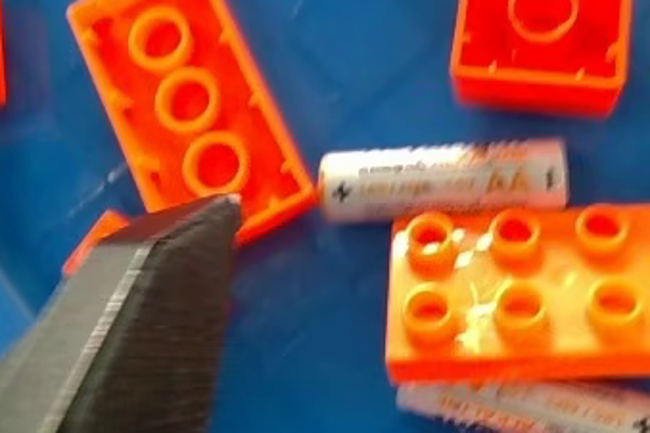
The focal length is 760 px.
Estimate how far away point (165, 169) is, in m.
0.149
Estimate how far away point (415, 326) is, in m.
0.120
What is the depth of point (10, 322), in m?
0.150
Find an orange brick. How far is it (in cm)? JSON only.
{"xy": [576, 290], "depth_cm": 12.4}
